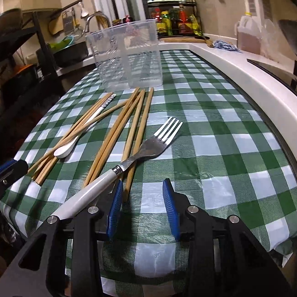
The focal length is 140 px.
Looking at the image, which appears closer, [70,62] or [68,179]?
[68,179]

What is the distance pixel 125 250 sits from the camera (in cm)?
9.0

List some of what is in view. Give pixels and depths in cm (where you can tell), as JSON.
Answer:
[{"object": "white spoon", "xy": [74, 141], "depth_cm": 18.6}, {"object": "white-handled fork", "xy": [142, 155], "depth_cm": 15.2}, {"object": "clear two-compartment holder", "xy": [128, 54]}]

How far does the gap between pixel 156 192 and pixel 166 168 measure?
28 millimetres

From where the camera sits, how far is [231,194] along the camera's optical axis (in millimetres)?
111

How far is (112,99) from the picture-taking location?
0.272m

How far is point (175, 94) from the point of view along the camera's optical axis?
25.1 cm

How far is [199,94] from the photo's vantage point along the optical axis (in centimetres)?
24.1

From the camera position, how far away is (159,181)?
13.5 centimetres

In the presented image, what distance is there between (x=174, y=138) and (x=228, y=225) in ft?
0.405

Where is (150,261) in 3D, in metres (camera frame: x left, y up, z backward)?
(-0.003, -0.086, -0.082)

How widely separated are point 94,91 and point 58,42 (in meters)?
1.033

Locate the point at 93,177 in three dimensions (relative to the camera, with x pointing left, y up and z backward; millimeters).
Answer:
(60, -31, -143)

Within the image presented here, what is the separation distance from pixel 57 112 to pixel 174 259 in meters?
0.364

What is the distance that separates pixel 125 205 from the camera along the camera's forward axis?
12.1 cm

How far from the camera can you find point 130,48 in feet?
0.759

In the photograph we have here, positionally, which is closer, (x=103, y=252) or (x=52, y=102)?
(x=103, y=252)

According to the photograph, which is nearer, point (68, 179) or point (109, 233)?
point (109, 233)
